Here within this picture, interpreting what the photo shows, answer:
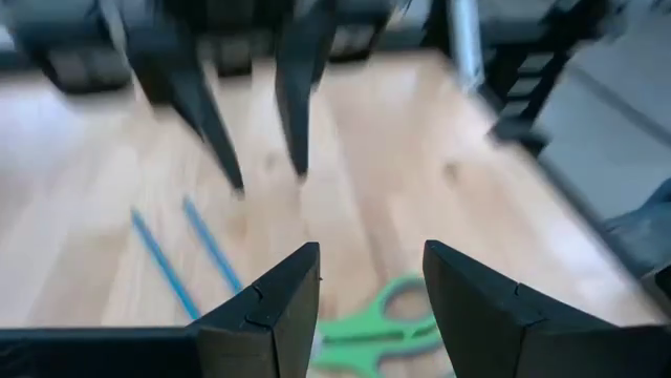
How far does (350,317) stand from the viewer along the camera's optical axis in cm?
21.6

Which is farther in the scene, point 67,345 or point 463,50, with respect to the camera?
point 463,50

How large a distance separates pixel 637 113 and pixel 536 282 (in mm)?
2224

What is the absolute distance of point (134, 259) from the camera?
9.93 inches

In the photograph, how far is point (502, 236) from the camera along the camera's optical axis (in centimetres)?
27.3

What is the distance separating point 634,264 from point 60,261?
1.408 feet

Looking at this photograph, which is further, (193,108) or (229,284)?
(229,284)

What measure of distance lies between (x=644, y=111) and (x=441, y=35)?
6.693 feet

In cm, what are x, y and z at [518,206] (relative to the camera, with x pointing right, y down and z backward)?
(15.8, 1.2, -29.6)

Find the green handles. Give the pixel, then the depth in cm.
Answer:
[383,321], 21.4 cm

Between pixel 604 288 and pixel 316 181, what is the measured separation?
0.780 ft

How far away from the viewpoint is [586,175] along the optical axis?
58.87 inches

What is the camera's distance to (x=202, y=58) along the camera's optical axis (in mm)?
182

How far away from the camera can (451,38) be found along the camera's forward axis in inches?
18.57

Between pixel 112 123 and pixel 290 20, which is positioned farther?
pixel 112 123

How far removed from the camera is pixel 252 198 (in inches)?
11.69

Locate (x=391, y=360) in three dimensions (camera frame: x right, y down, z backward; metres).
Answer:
(0.032, 0.102, -0.205)

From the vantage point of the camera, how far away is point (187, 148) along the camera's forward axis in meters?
0.343
